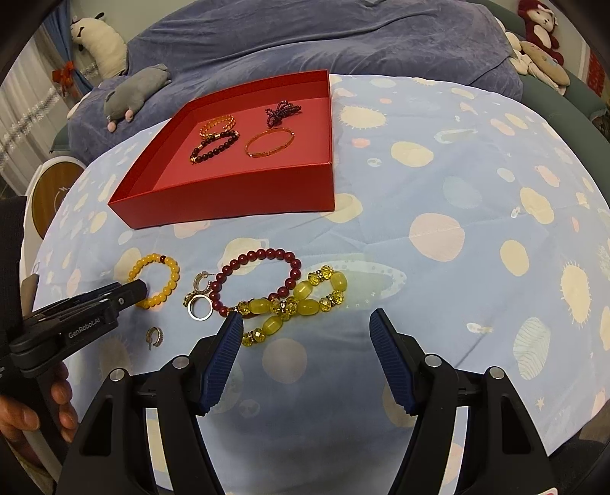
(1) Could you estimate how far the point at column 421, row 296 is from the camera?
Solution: Around 5.7 inches.
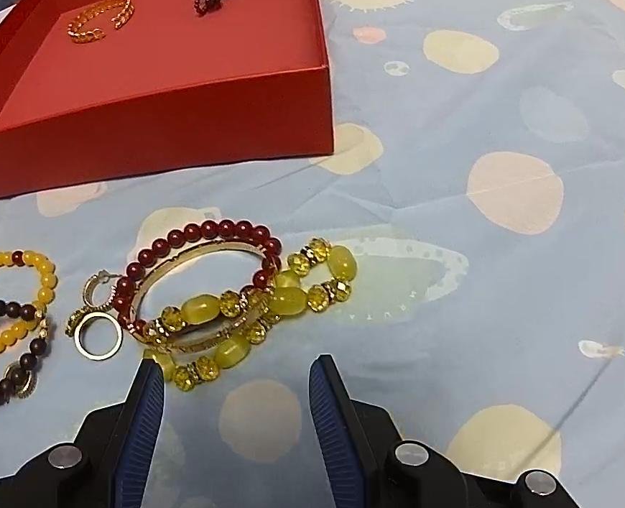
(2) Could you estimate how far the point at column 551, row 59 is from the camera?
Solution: Around 8.9 inches.
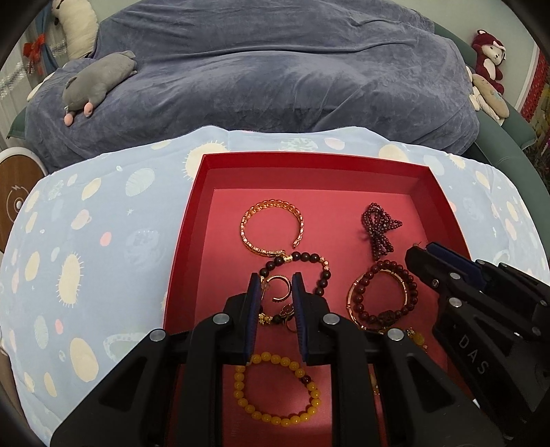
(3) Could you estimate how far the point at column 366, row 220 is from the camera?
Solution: Around 7.8 inches.
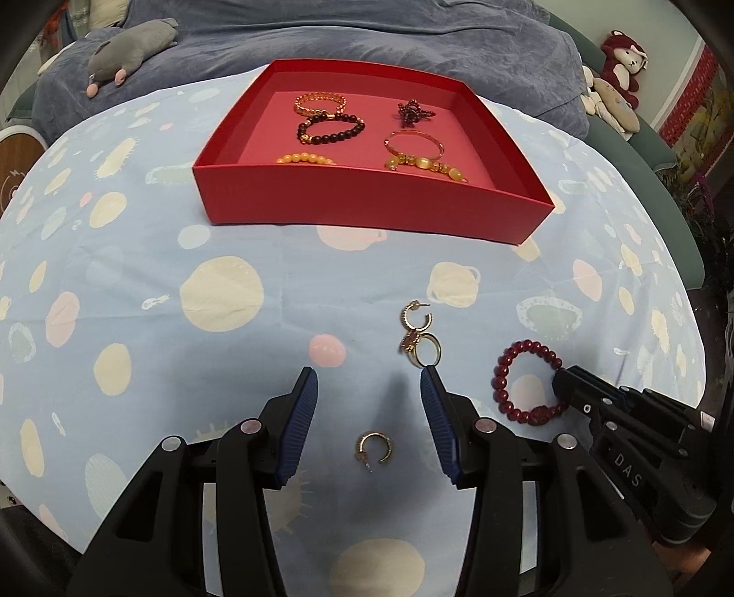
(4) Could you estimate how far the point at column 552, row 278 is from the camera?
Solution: Around 7.8 inches.
